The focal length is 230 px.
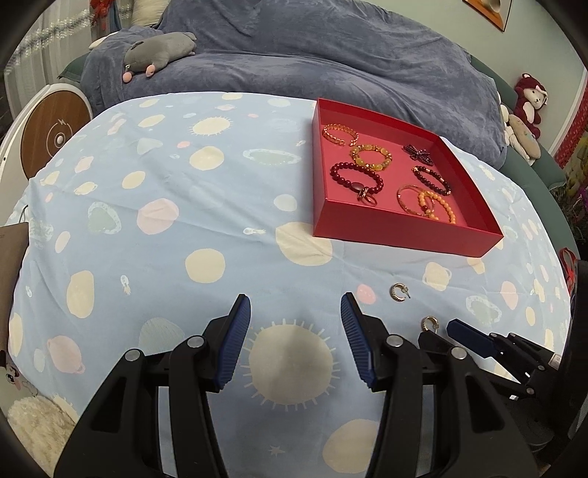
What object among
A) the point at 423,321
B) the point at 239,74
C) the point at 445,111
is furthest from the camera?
the point at 445,111

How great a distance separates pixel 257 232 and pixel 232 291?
0.195ft

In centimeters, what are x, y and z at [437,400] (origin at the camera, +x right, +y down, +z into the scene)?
(5.3, 5.9, 5.5)

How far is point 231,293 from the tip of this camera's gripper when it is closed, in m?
0.062

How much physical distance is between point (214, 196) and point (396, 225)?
0.180m

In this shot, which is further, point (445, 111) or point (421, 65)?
point (421, 65)

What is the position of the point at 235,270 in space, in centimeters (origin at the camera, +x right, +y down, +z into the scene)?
(-4.8, 2.6, 17.9)

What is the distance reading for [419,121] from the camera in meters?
0.763

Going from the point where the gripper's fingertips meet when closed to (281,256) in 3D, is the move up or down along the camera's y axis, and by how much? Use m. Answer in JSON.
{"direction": "up", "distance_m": 0.020}

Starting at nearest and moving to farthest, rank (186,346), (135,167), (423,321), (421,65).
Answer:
(186,346) → (423,321) → (135,167) → (421,65)

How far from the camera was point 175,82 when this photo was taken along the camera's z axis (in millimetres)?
658

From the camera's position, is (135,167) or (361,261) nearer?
(361,261)

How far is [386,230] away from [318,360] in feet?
0.415

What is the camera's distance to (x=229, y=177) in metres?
0.242

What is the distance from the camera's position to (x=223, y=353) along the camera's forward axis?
0.074 metres

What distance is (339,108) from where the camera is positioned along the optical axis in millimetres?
320

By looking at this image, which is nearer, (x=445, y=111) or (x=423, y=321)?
(x=423, y=321)

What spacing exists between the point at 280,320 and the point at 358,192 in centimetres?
17.1

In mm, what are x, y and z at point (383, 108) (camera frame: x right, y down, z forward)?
(360, -525, 751)

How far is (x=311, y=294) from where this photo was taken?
6.98 inches

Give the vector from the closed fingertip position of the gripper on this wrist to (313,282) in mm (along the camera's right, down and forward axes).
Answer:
(16, 1, 53)

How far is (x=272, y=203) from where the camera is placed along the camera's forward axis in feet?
0.747

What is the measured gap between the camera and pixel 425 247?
0.702 ft

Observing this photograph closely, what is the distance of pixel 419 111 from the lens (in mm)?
757

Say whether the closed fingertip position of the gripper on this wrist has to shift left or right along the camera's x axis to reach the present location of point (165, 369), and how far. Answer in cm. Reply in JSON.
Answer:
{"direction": "left", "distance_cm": 4.9}

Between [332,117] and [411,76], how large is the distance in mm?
1065

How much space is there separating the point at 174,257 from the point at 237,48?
1.308m
